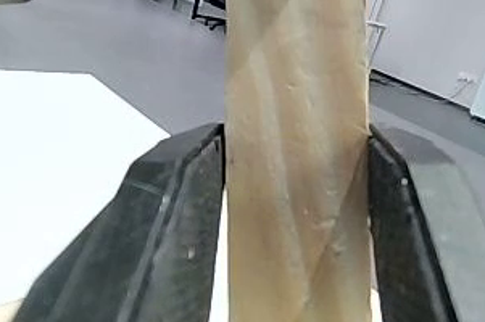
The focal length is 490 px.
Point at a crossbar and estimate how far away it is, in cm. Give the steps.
Pixel: (297, 61)
Edge pixels: (225, 131), (367, 129)
Span in pixels = sqrt((367 - 225)^2 + (131 - 129)^2) = 142 px
Actual span ≈ 2.8 cm
Depth = focal length * actual span / span in pixels = 490 * 2.8 / 142 = 9.7 cm
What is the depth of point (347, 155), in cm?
9.6
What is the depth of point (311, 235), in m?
0.095
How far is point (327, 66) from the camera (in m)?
0.097
